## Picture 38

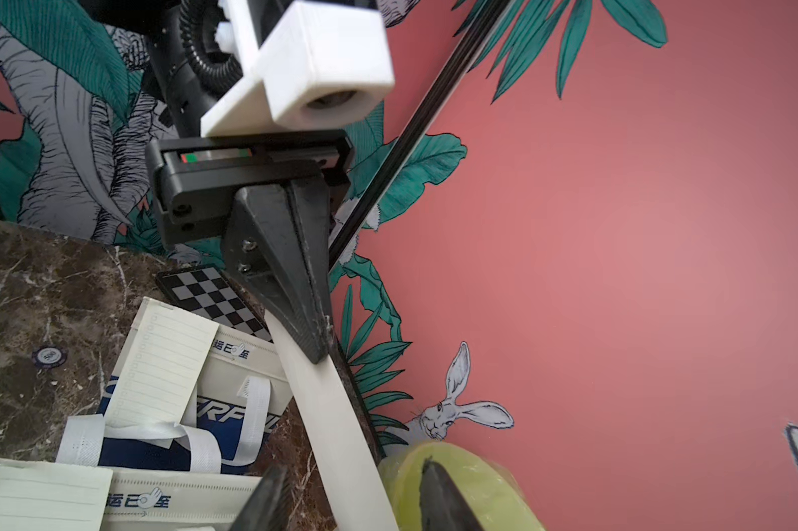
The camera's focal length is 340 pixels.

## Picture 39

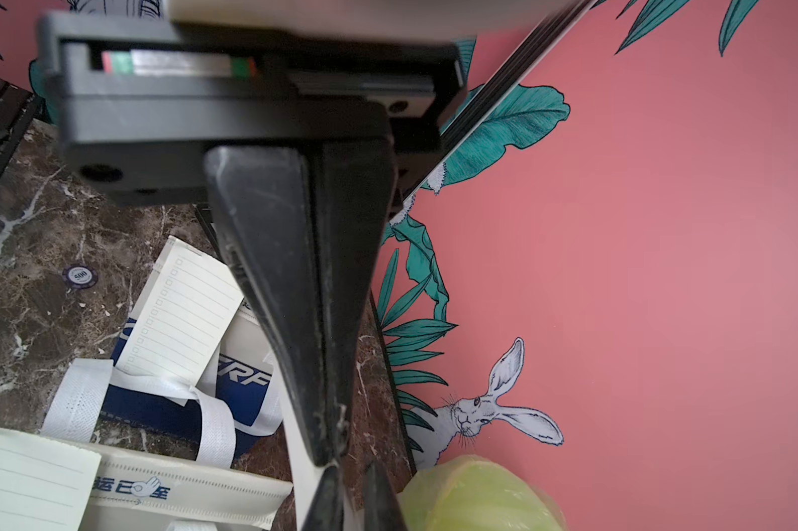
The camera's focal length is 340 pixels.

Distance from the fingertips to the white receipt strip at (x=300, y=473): 2 centimetres.
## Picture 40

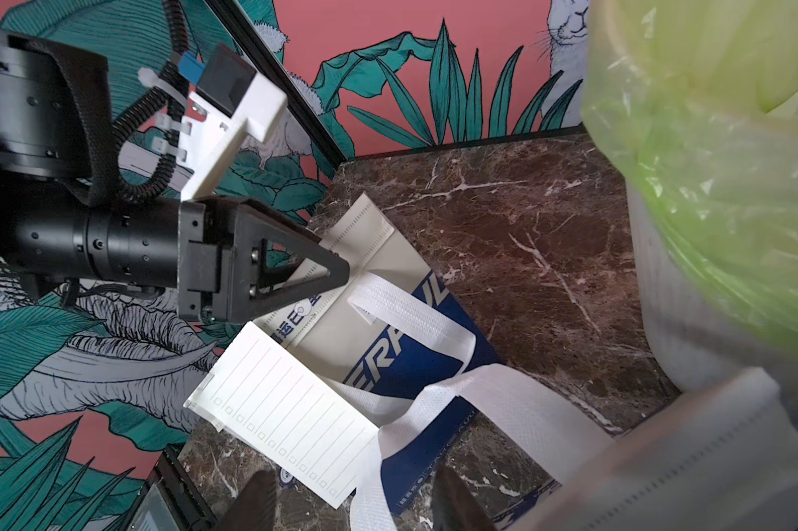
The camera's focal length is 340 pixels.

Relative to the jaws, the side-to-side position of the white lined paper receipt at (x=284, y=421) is 5 centimetres to the left.
